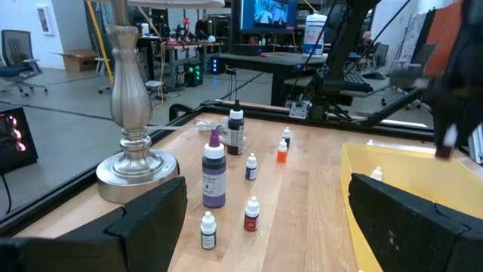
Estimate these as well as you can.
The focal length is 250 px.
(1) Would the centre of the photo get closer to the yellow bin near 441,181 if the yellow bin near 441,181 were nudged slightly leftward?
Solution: yes
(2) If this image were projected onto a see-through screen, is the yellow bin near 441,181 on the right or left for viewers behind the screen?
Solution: left
